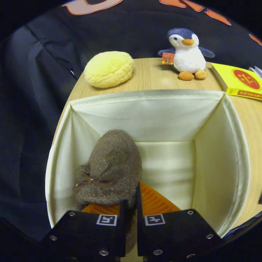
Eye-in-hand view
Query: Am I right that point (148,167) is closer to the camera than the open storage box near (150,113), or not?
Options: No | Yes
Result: No
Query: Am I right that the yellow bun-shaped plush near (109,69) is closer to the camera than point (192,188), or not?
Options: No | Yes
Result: No
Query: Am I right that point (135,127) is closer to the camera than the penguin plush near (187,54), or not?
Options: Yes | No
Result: Yes
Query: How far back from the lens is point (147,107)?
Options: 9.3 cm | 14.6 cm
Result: 14.6 cm
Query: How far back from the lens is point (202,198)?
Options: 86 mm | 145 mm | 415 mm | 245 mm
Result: 145 mm
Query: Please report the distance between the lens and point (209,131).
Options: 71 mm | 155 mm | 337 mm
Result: 155 mm
